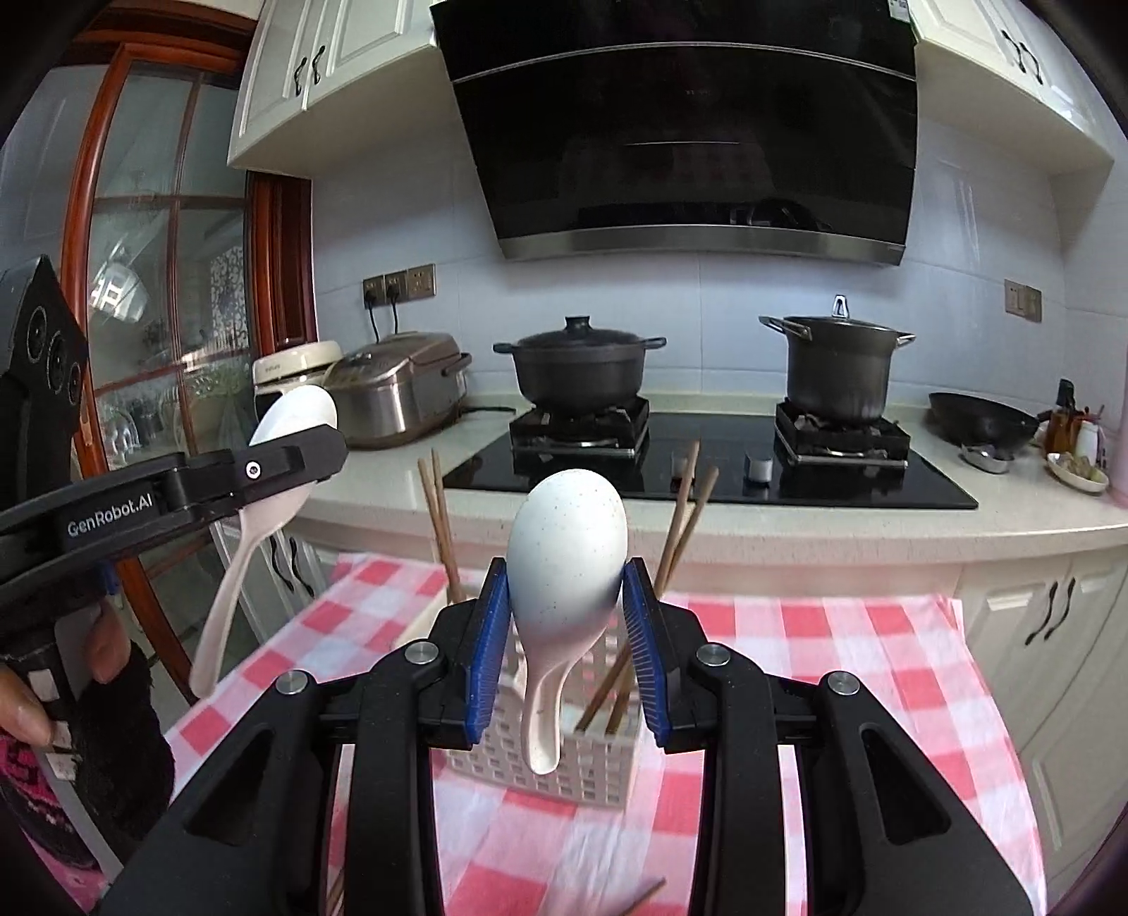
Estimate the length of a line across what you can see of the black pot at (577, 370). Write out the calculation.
Physical size ≈ 27.1 cm
Opposite edges: (494, 343), (641, 383)
Size in the image = √((641 − 494)² + (383 − 343)²) = 152 px
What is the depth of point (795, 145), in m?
0.56
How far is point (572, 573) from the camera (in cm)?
11.0
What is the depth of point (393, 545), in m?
0.61
